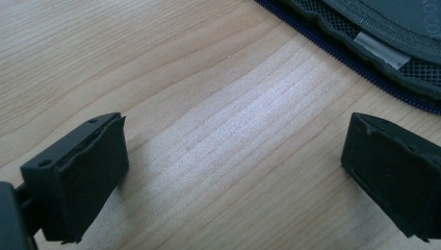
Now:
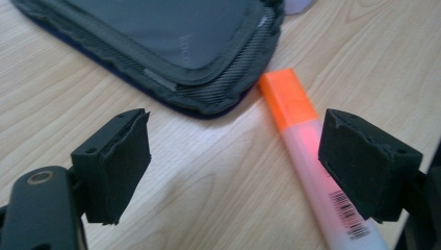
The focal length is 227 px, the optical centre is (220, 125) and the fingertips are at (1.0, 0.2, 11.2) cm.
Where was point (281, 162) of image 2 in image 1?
out of view
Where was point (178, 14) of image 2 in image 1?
out of view
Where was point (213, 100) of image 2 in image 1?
out of view
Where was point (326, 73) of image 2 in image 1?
out of view
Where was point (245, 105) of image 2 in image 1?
out of view
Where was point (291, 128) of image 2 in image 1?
out of view
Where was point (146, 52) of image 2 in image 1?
[368, 11]
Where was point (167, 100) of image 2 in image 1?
[396, 79]
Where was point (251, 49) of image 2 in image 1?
out of view
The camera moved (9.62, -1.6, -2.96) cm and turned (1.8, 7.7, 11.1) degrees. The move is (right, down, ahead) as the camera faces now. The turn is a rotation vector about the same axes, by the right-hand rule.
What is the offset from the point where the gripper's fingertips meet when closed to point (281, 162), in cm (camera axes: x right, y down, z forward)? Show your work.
Match in image 1: out of view, so can't triangulate
Estimated depth: about 14.0 cm
Right of the camera = (x - centre x) * depth / focal length = (281 - 220) * 14.0 / 227 = 3.8 cm
Down from the camera = (y - centre y) * depth / focal length = (162 - 125) * 14.0 / 227 = 2.3 cm
Offset = (right, down, depth) - fingertips = (3.8, 2.3, 14.0) - (1.0, 0.2, 11.2) = (2.8, 2.1, 2.8) cm
Between the fingers? no
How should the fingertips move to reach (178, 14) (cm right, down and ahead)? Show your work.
Match in image 1: out of view, so can't triangulate
Estimated depth: about 15.7 cm
Right of the camera: about -3.0 cm
Down from the camera: about -7.8 cm
Offset = (right, down, depth) - fingertips = (-3.0, -7.8, 15.7) - (1.0, 0.2, 11.2) = (-4.0, -8.0, 4.5) cm
Between the fingers? no
